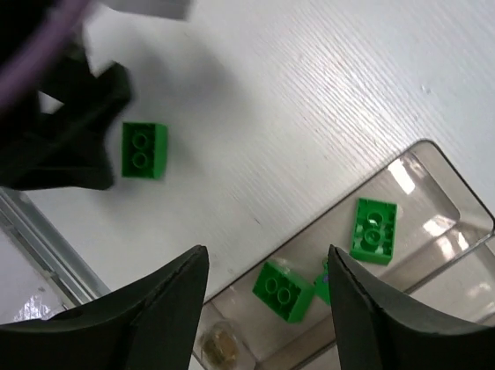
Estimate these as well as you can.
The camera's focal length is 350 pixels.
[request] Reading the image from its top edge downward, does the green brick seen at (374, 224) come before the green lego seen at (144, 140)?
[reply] No.
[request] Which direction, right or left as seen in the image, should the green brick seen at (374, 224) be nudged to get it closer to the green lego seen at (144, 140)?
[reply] Left.
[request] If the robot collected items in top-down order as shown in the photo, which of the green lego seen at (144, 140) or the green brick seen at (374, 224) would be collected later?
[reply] The green brick.
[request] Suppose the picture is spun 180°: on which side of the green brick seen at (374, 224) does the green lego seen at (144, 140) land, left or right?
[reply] Right.
